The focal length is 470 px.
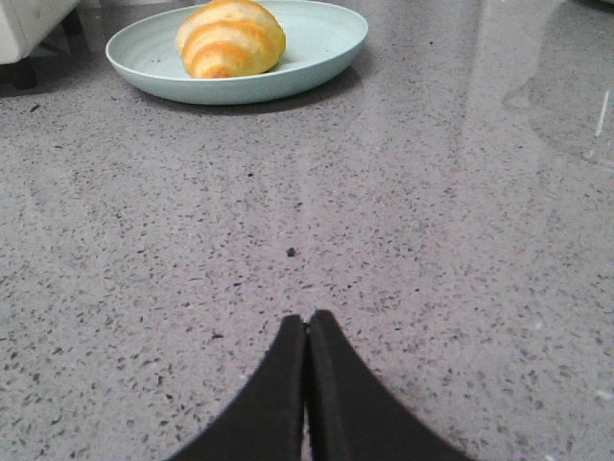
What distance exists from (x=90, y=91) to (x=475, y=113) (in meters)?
0.278

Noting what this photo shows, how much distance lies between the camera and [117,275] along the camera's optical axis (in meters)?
0.197

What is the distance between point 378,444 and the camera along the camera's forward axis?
0.208 feet

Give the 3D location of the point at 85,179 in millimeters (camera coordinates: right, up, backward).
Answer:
(-123, 23, -258)

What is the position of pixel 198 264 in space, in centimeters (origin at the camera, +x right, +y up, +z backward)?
(-4.8, -1.9, -19.9)

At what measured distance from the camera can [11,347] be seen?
170 mm

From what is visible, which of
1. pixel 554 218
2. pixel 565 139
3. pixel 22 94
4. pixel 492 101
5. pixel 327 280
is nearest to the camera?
pixel 327 280

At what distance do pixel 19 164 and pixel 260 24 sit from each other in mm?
185

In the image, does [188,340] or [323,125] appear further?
[323,125]

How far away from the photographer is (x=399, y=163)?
0.256 metres

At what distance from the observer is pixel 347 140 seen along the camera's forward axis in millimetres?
279

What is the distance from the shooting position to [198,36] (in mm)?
332

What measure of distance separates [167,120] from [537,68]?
0.269m

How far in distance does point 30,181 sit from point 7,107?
12.1 centimetres

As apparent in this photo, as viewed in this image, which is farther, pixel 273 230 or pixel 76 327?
pixel 273 230

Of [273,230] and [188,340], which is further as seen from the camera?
[273,230]

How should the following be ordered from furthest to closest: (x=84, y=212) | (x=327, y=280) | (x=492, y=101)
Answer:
(x=492, y=101), (x=84, y=212), (x=327, y=280)

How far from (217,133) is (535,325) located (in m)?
0.208

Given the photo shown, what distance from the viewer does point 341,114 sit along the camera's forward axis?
1.008 feet

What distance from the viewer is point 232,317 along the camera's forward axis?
0.176 m

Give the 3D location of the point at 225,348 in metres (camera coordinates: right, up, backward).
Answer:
(-0.030, -0.045, -0.165)

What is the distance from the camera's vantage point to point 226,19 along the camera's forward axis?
337 mm
